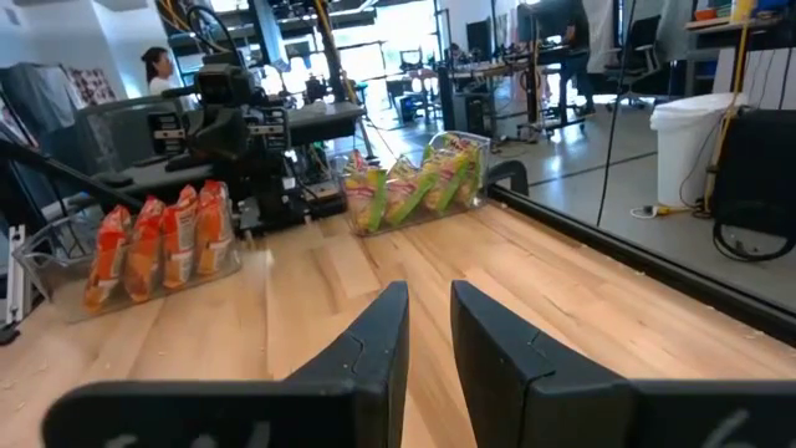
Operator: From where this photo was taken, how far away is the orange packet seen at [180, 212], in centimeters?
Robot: From the lens, the orange packet seen at [180, 212] is about 55.6 cm away.
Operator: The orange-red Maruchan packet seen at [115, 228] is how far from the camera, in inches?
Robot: The depth of the orange-red Maruchan packet seen at [115, 228] is 21.2 in.
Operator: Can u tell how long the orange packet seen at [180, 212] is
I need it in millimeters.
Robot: Taking its longest dimension, the orange packet seen at [180, 212] measures about 145 mm.
